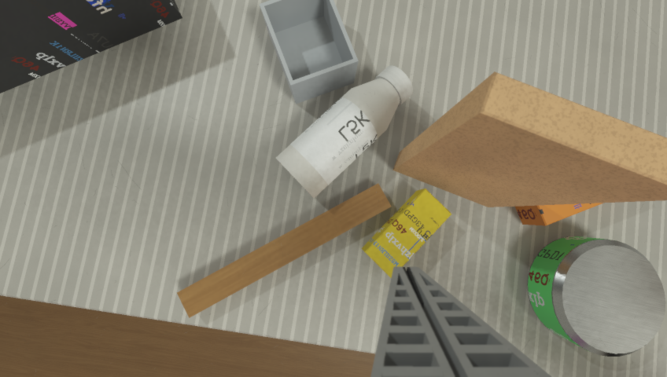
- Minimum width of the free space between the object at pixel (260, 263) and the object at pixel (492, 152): 1.9 cm
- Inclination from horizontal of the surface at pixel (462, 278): 0°
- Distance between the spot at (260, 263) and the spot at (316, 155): 9.8 cm
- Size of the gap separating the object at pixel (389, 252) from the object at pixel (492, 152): 0.9 cm
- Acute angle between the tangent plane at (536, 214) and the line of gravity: 1°
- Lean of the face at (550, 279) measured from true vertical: 1°
